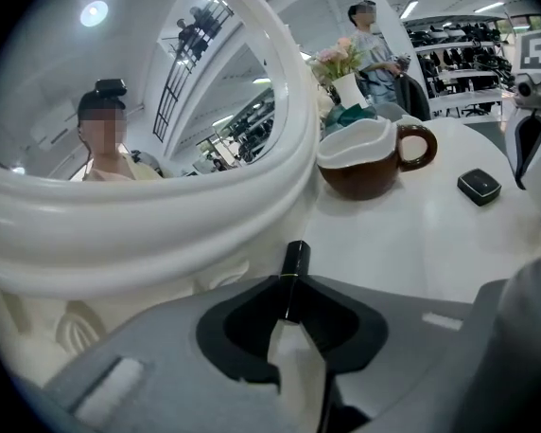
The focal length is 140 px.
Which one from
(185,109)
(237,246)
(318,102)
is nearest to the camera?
(237,246)

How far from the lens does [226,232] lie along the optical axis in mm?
83

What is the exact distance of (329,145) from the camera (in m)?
0.162

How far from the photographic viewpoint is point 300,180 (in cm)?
14.3

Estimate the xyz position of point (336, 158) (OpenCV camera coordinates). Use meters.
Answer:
(0.066, -0.058, 0.127)

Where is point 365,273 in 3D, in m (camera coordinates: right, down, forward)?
(0.077, 0.049, 0.100)

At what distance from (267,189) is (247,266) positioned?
0.195 ft

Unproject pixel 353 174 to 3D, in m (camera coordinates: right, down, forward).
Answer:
(0.082, -0.041, 0.124)

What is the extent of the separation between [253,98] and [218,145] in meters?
1.529

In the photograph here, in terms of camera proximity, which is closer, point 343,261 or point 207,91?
point 343,261

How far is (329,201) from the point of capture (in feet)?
0.598

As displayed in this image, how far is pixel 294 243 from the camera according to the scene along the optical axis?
0.137 m

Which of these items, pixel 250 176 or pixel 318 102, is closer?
pixel 250 176

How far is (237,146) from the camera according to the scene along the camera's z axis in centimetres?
333.4

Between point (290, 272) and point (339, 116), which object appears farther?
point (339, 116)

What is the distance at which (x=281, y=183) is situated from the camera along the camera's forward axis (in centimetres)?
12.0

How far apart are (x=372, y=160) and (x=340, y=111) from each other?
174 millimetres

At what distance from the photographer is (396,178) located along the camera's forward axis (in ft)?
0.438

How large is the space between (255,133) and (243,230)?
3.761 metres

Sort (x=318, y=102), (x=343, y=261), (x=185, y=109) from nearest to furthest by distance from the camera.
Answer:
(x=343, y=261) → (x=318, y=102) → (x=185, y=109)

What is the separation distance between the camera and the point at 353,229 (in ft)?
0.440

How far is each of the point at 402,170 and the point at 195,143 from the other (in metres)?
4.660

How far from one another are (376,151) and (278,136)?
13.0 centimetres
